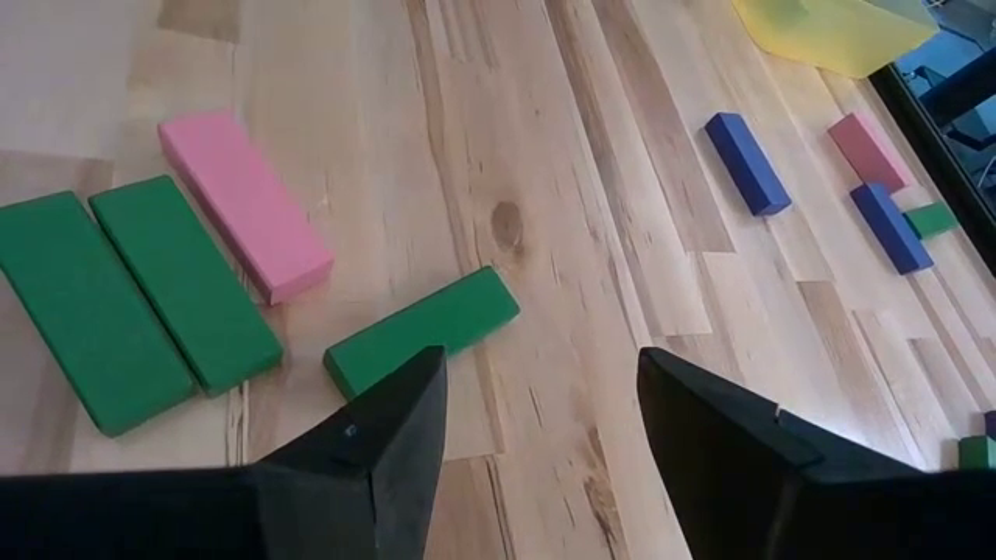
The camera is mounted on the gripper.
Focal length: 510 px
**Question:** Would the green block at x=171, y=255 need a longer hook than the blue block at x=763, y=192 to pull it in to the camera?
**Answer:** no

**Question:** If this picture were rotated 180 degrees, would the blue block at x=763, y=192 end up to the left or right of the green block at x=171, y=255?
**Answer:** left

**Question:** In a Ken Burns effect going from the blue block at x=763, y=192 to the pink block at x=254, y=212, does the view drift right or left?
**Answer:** left

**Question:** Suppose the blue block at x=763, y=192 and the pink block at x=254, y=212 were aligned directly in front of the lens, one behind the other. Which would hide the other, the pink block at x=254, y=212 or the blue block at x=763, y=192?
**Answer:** the pink block

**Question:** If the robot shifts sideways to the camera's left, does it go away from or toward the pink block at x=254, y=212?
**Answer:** toward

